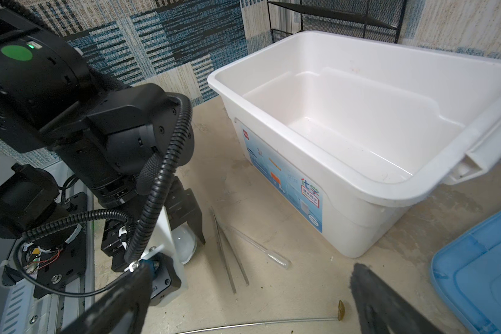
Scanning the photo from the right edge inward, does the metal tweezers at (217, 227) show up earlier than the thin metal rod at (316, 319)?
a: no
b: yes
a
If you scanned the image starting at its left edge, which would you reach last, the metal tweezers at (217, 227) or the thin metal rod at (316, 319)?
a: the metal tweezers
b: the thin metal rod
b
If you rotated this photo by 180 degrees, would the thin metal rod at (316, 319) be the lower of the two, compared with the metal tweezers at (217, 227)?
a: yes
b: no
b
